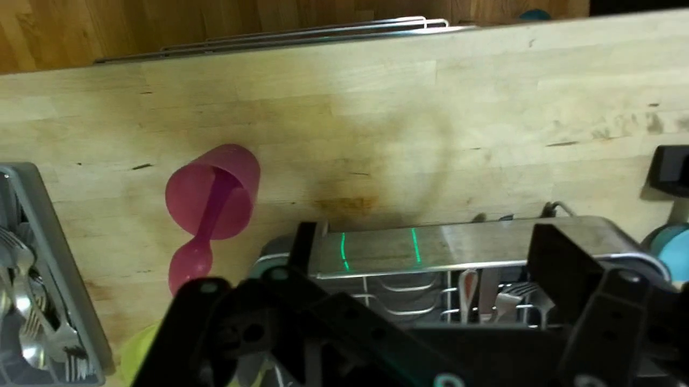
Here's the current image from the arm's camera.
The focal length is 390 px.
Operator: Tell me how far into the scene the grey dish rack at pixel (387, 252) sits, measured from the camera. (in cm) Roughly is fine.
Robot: 35 cm.
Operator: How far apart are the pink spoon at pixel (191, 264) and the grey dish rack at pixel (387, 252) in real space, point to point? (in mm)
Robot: About 170 mm.
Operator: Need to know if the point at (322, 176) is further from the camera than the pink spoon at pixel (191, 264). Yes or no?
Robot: yes
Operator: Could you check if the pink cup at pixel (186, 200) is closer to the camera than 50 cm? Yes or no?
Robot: yes
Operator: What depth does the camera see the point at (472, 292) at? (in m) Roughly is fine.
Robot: It's 0.42 m away.
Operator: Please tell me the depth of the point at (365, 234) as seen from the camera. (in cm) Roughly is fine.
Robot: 38 cm, roughly.
